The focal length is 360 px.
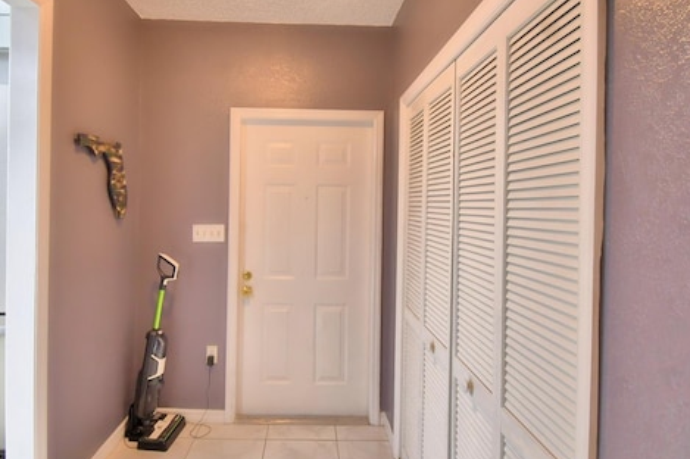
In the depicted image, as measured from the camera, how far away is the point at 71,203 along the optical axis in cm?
162

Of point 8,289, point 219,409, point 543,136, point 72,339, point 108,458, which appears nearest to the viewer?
point 543,136

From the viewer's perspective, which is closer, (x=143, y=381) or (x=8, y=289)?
(x=8, y=289)

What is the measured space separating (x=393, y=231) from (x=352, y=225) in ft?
1.09

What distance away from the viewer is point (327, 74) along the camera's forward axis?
2.38 m

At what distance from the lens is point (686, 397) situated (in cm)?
54

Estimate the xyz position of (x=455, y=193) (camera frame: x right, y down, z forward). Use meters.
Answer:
(0.39, -0.13, 1.32)

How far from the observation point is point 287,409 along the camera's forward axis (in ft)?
8.38

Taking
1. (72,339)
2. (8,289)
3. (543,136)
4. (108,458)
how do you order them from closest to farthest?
(543,136) < (8,289) < (72,339) < (108,458)

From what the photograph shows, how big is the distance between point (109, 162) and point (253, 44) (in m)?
1.19

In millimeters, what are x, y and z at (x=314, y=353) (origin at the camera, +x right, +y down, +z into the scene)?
(-229, 854, 2562)

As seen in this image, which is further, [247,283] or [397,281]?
[247,283]

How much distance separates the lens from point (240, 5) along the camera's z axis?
81.2 inches

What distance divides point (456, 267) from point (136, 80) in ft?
7.43

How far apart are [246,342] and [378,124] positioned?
5.76 feet

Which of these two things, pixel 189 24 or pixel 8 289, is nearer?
pixel 8 289

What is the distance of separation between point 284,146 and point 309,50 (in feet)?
2.18

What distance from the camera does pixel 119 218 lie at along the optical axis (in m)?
2.07

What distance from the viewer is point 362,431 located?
2.44m

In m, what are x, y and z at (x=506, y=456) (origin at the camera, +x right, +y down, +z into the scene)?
(0.41, 0.58, 1.01)

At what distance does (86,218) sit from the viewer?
174 cm

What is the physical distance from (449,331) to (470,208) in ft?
1.57

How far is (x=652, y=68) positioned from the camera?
1.86 feet
